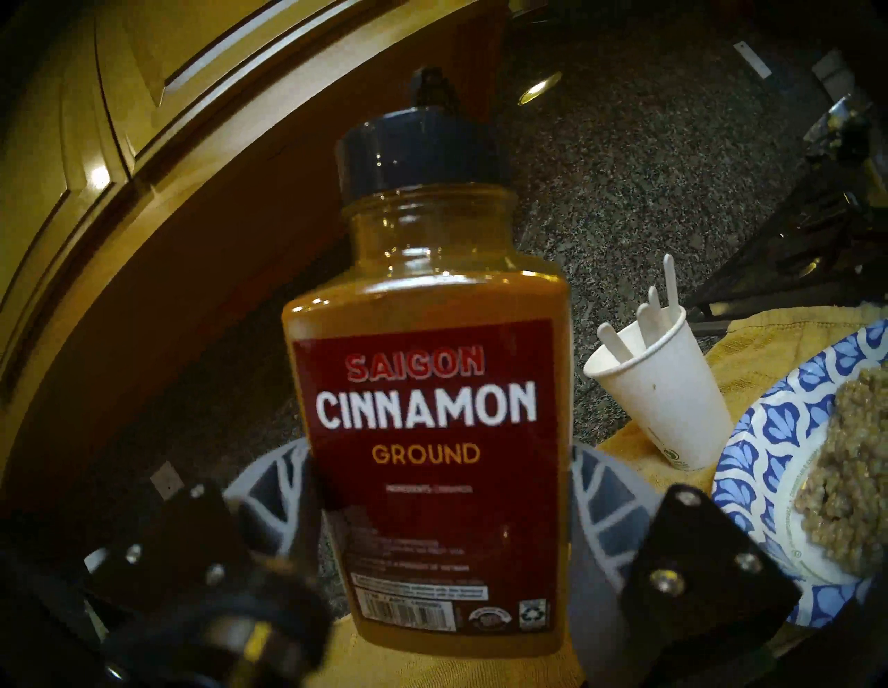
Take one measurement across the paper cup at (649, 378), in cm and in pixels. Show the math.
Physical size ≈ 12.5 cm
Edges: (627, 326), (690, 470)
Apparent size = sqrt((690 - 627)^2 + (470 - 326)^2) = 157 px
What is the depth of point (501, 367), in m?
0.078
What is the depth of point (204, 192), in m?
0.292
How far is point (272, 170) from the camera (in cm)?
33.3
